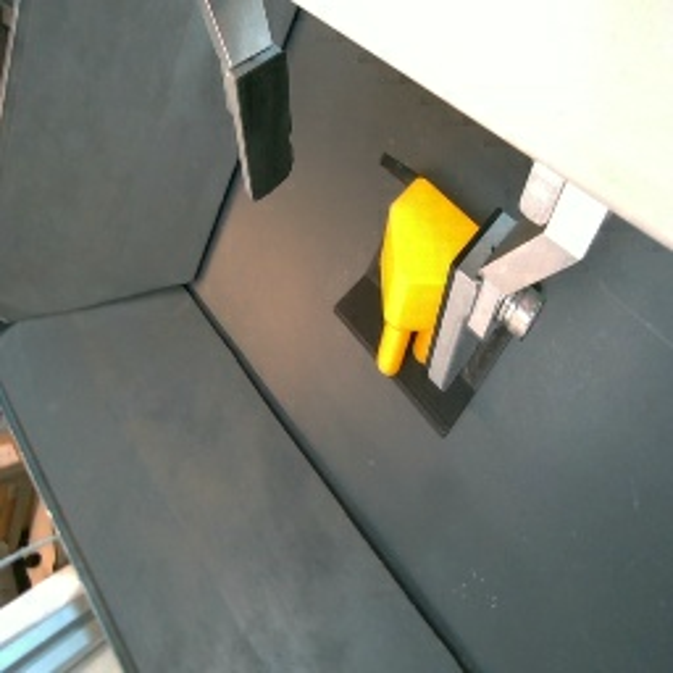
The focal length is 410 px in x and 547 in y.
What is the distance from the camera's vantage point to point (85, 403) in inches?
16.91

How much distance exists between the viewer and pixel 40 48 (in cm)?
36.8

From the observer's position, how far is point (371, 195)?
363mm

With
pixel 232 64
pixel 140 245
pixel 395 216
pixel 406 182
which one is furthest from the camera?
pixel 140 245

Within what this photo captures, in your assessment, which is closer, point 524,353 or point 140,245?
point 524,353

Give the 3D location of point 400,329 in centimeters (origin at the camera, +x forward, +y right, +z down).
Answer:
(28.5, 5.0, -0.3)

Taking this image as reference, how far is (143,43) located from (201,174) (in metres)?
0.100

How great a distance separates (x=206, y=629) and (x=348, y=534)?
13.9 centimetres

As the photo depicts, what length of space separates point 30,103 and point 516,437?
489 mm

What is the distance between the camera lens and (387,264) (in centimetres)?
26.6

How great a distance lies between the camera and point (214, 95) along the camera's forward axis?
0.398 m

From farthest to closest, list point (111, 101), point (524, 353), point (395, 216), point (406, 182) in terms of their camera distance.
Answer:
point (111, 101) > point (524, 353) > point (406, 182) > point (395, 216)

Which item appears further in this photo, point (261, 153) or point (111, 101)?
point (111, 101)

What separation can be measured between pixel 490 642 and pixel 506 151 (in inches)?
11.83

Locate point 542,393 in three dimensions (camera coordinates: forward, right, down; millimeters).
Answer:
(308, 161, 32)

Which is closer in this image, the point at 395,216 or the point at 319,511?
the point at 395,216

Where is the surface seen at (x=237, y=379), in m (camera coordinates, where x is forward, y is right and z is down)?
(0.439, -0.097, 0.035)

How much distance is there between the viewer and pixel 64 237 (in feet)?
1.436

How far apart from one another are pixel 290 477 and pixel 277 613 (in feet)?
0.299

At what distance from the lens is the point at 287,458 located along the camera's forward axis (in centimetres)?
40.8

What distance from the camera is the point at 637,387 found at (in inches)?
10.95

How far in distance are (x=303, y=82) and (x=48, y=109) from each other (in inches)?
9.61

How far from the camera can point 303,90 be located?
38.8 cm
